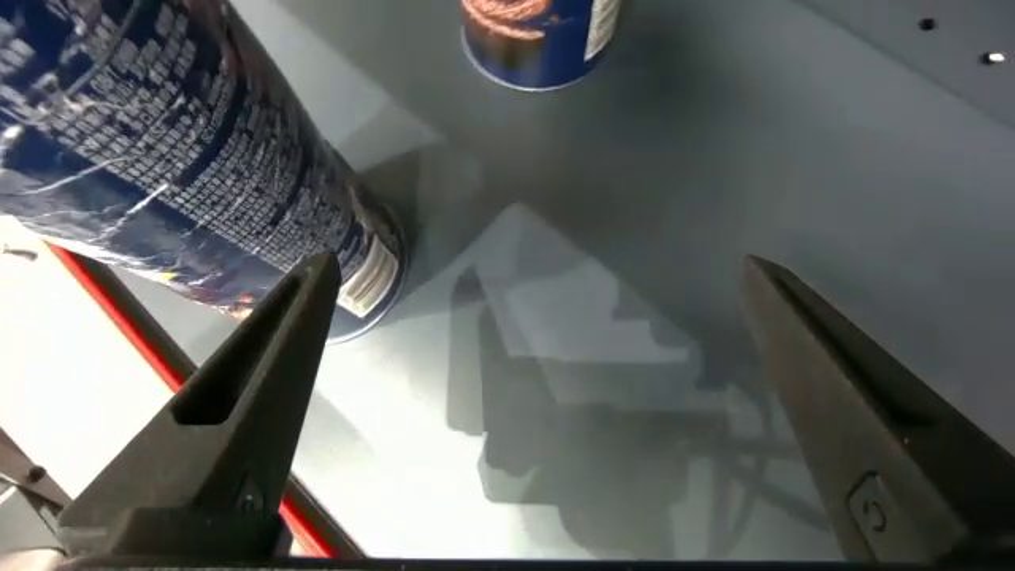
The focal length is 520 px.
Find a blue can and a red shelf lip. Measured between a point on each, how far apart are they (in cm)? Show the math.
Blue can: at (536, 40), depth ~ 21.1 cm
Red shelf lip: at (305, 533), depth ~ 19.4 cm
Offset in the image plane ~ 21.0 cm
Depth offset = 21.1 - 19.4 = 1.7 cm
Straight-line distance = sqrt(offset in the image plane**2 + depth offset**2) = sqrt(21.0**2 + 1.7**2) = 21.1 cm
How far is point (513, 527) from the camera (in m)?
0.190
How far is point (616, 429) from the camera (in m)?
0.196
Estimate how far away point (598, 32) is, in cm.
21.5
